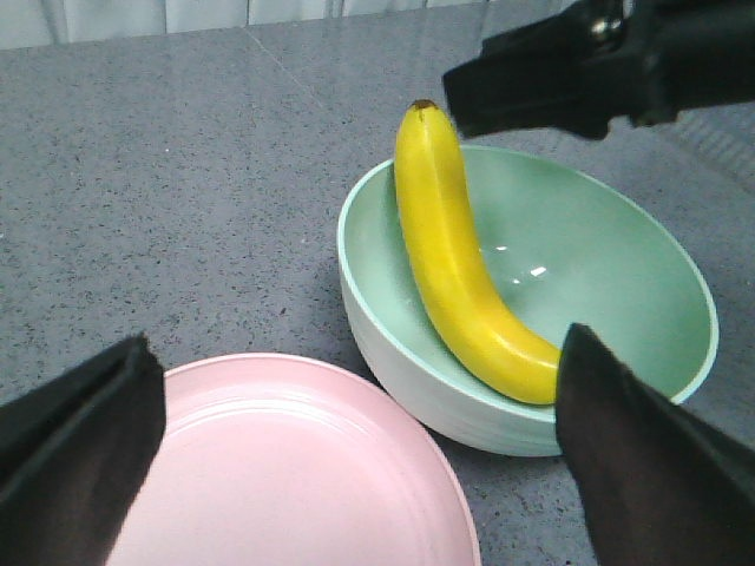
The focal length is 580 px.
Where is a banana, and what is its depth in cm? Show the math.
Location: (504, 354)
Endpoints: (398, 131), (526, 402)
Size in the image = √((526 − 398)² + (402 − 131)²) = 300 px
Real size ≈ 16.3 cm
Depth = focal length × real size / size in the image = 580 × 16.3 / 300 = 31.5 cm
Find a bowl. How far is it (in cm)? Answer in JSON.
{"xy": [575, 254], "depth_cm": 37.6}
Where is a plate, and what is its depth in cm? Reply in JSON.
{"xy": [289, 462], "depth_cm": 29.2}
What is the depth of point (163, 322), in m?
0.35
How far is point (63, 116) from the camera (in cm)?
47.8
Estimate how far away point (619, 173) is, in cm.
56.6
